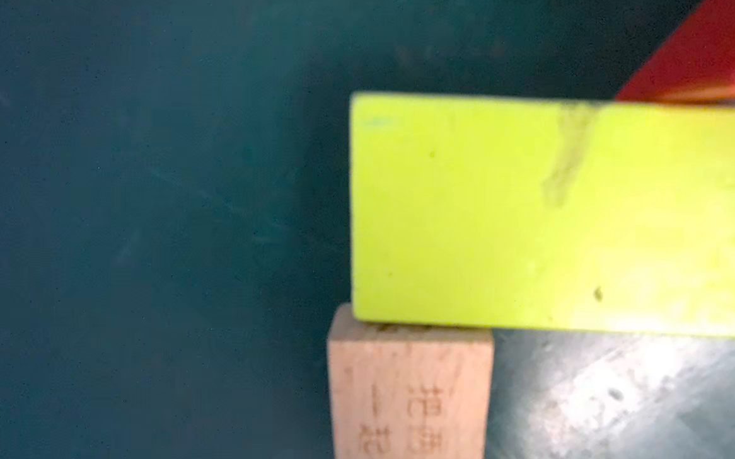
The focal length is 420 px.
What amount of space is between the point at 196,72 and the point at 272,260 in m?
0.030

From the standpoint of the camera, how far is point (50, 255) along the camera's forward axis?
0.275 feet

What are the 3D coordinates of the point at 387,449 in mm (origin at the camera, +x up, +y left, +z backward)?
(-33, -3, -65)

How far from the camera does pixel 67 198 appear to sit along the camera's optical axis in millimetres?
81

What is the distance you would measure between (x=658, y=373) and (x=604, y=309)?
2.8 cm

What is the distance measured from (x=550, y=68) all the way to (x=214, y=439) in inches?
3.57

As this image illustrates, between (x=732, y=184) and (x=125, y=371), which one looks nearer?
(x=732, y=184)

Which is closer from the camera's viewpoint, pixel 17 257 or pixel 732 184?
pixel 732 184

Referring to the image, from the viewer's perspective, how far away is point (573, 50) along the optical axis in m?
0.063

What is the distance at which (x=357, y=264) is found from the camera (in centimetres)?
6.2

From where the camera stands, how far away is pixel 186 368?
85mm

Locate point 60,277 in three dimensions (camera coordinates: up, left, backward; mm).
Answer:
(-9, 57, -85)

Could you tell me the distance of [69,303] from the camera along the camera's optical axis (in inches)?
3.37

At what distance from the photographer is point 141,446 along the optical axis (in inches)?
3.60

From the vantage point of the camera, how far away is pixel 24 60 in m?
0.076

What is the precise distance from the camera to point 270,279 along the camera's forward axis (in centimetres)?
7.9

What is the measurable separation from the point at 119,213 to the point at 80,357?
0.101 ft

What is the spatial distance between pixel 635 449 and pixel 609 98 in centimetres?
6.3

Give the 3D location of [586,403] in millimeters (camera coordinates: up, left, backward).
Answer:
(-31, -42, -75)

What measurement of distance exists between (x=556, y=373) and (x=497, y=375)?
11mm
